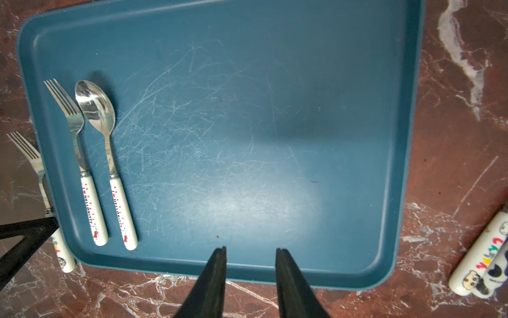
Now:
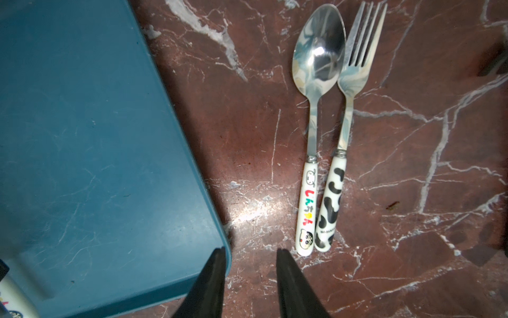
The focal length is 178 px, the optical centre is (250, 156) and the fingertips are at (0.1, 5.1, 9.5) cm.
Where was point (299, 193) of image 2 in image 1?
[478, 236]
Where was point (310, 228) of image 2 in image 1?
[482, 272]
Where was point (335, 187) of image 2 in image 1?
out of view
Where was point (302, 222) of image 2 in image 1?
[476, 265]
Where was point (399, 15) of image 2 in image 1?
out of view
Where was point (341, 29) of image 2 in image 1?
out of view
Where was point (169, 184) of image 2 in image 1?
[358, 186]
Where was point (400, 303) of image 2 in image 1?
out of view
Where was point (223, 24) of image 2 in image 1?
[484, 64]
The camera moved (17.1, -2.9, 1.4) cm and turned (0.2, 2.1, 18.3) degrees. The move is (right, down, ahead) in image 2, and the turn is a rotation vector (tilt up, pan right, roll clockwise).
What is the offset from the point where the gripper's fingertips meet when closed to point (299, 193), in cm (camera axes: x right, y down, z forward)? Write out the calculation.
In image 1: (478, 236)
Lens distortion: small
Without the rotation = (478, 236) rotated by (-0.2, -2.1, -18.3) degrees = (475, 162)
Disparity in x = 475 - 299 = 176 px
Pixels from centre = 475 - 250 = 225 px
Depth = (focal length · move right - pixels from centre · move ahead) / disparity = (178 · 17.1 - 225 · 1.4) / 176 = (3043.8 - 315) / 176 = 2728.8 / 176 = 15.5 cm
Right of the camera ≈ 4.3 cm
Down from the camera ≈ 2.9 cm
Offset = (right, down, depth) - fingertips = (4.3, 2.9, 15.5) - (0.1, 5.1, 9.5) = (4.2, -2.2, 6.0) cm
If I closed now, would that point be between the fingertips? no
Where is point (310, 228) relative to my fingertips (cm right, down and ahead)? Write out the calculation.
In image 1: (482, 272)
Lens distortion: small
Without the rotation = (482, 272) rotated by (-0.2, -2.1, -18.3) degrees = (489, 193)
Disparity in x = 489 - 310 = 179 px
Pixels from centre = 489 - 250 = 239 px
Depth = (focal length · move right - pixels from centre · move ahead) / disparity = (178 · 17.1 - 239 · 1.4) / 179 = (3043.8 - 334.6) / 179 = 2709.2 / 179 = 15.1 cm
Right of the camera ≈ 5.1 cm
Down from the camera ≈ 5.6 cm
Offset = (right, down, depth) - fingertips = (5.1, 5.6, 15.1) - (0.1, 5.1, 9.5) = (5.0, 0.5, 5.6) cm
If I closed now, would that point be between the fingertips? no
